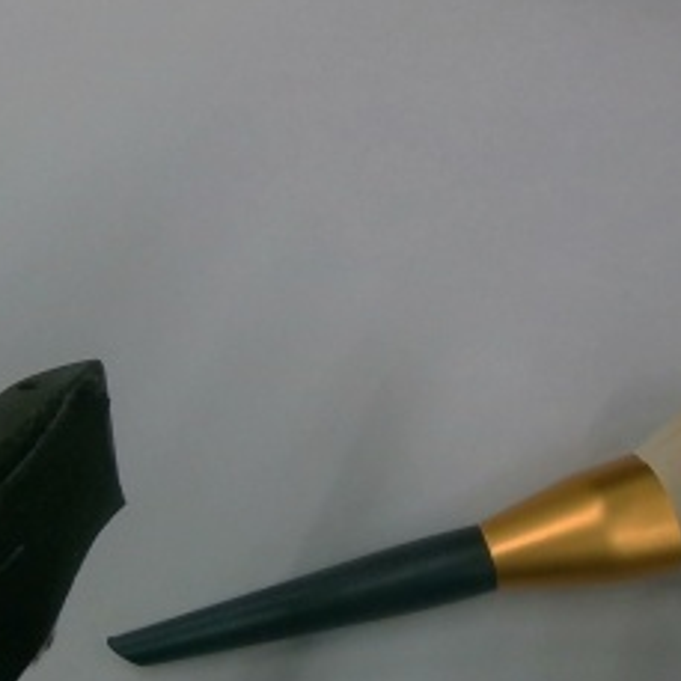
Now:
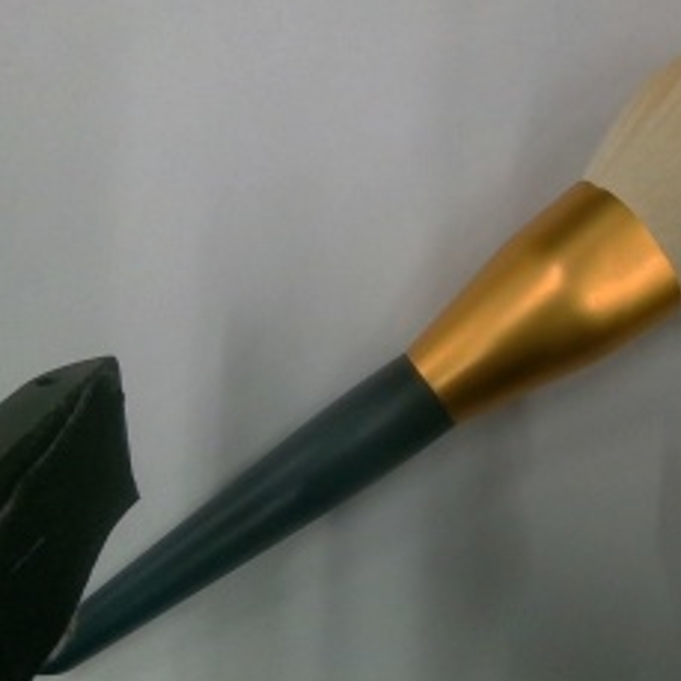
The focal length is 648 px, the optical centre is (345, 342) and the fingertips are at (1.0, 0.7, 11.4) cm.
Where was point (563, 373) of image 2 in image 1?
[586, 585]
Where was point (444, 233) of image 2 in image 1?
[527, 458]
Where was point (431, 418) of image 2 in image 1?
[478, 576]
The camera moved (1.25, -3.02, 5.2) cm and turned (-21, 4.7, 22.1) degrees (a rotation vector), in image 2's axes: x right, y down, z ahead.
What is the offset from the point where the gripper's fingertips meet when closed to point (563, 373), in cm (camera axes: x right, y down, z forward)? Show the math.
In image 1: (586, 585)
Lens distortion: small
With the camera's turn undone = (586, 585) rotated by (21, -4.7, -22.1) degrees = (544, 250)
Shift in y = 250 − 373 = -123 px
Pixels from centre = 250 − 342 = -92 px
Depth = (focal length × move down − pixels from centre × move ahead) / shift = (648 × (-3.02) − (-92) × 5.2) / (-123) = (-1956.96 − (-478.4)) / (-123) = -1478.56 / (-123) = 12.0 cm
Right of the camera = (x − centre x) × depth / focal length = (563 − 345) × 12.0 / 648 = 4.0 cm
Down from the camera = (y − centre y) × depth / focal length = (373 − 342) × 12.0 / 648 = 0.6 cm
From the fingertips = (right, down, depth) − fingertips = (4.0, 0.6, 12.0) − (1.0, 0.7, 11.4) = (3.0, -0.1, 0.6) cm
Is that point where the fingertips would close? maybe
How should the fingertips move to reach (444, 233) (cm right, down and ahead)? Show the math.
In image 1: (527, 458)
Lens distortion: small
With the camera's turn undone = (527, 458) rotated by (21, -4.7, -22.1) degrees = (459, 156)
Shift in y = 156 − 233 = -77 px
Pixels from centre = 156 − 342 = -186 px
Depth = (focal length × move down − pixels from centre × move ahead) / shift = (648 × (-3.02) − (-186) × 5.2) / (-77) = (-1956.96 − (-967.2)) / (-77) = -989.76 / (-77) = 12.9 cm
Right of the camera = (x − centre x) × depth / focal length = (444 − 345) × 12.9 / 648 = 2.0 cm
Down from the camera = (y − centre y) × depth / focal length = (233 − 342) × 12.9 / 648 = -2.2 cm
From the fingertips = (right, down, depth) − fingertips = (2.0, -2.2, 12.9) − (1.0, 0.7, 11.4) = (1.0, -2.9, 1.5) cm
Is that point where the fingertips would close? no
